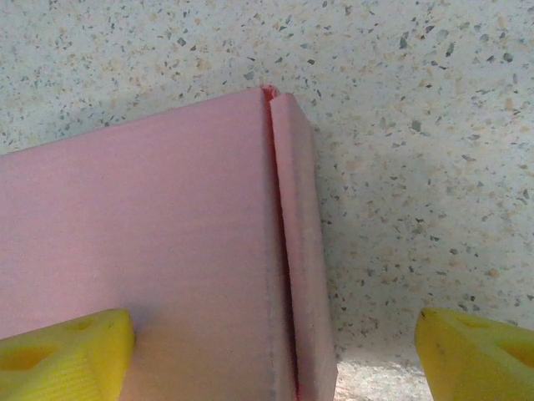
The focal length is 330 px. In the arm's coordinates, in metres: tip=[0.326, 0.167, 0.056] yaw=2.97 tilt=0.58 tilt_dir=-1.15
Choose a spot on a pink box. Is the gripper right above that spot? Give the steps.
Pink box: pixel (175, 216)
Spot straight below the gripper: (273, 325)
Offset right in the picture ≈ -0.031 m
Offset up in the picture ≈ 0.030 m
Picture right, in the arm's axes = (cos(yaw), sin(yaw)) = (cos(2.97), sin(2.97)) = (-0.985, 0.171)
Picture up, in the arm's axes = (-sin(yaw), cos(yaw)) = (-0.171, -0.985)
Move = offset right * picture right + offset up * picture up = -0.031 * (-0.985, 0.171) + 0.030 * (-0.171, -0.985) = (0.025, -0.035) m
New position = tip + move = (0.326, 0.167) + (0.025, -0.035) = (0.351, 0.132) m
Distance to move = sqrt(0.025^2 + (-0.035)^2) = 0.043 m
Lined up (within 0.02 m)? 0.043 >= 0.02, so no
